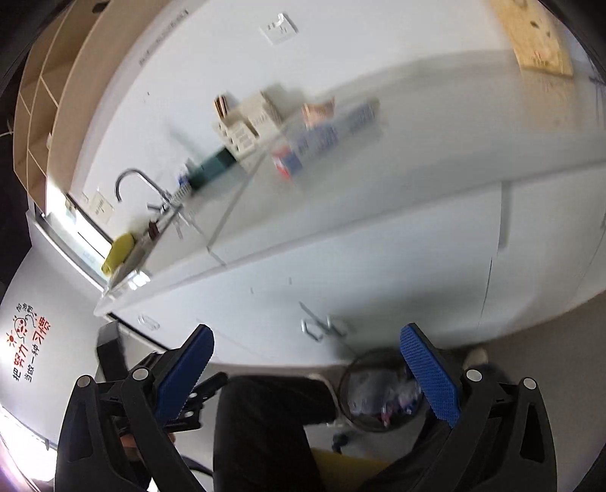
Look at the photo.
**Question:** Say the depth of the spot at (x=413, y=349).
a. 5.2 cm b. 17.8 cm c. 9.6 cm
**Answer:** c.

**Question:** Depth estimate for the spot at (x=308, y=150), please.
a. 59.2 cm b. 35.3 cm
**Answer:** b.

**Question:** Find which of the spot at (x=142, y=118) and the spot at (x=217, y=288) lies farther from the camera.
a. the spot at (x=142, y=118) b. the spot at (x=217, y=288)
**Answer:** a.

**Question:** the camera and the spot at (x=394, y=216) more than 60 cm apart?
a. No b. Yes
**Answer:** a.

**Question:** What depth would a depth sensor at the camera report for the spot at (x=413, y=132)?
a. 6.7 cm b. 26.4 cm c. 10.6 cm d. 16.8 cm
**Answer:** b.

